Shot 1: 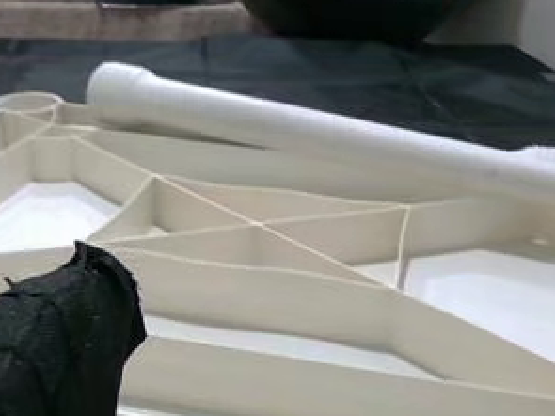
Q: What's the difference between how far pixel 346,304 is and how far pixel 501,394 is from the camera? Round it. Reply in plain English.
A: By about 9 centimeters.
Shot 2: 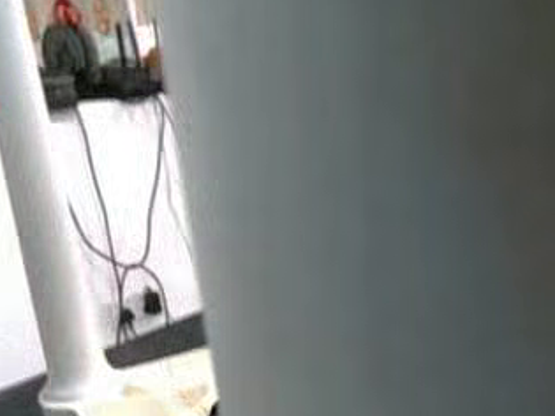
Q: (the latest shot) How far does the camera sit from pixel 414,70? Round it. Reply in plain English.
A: 4 centimeters or so.
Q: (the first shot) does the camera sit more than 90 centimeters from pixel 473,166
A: Nope
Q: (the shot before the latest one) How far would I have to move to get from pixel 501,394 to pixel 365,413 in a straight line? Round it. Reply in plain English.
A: Straight line: 6 centimeters.
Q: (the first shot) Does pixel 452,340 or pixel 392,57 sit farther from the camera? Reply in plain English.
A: Looks like pixel 392,57.
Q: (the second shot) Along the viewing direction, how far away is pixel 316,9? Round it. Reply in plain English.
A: About 4 centimeters from the camera.
